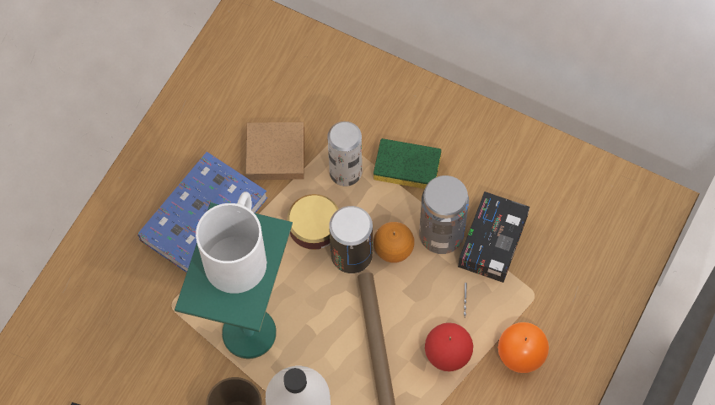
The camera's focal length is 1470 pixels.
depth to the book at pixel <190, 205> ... 2.35 meters
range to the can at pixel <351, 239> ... 2.22 meters
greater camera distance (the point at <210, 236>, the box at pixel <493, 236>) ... The box at pixel <493, 236>
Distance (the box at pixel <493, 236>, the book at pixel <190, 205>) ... 0.48 meters
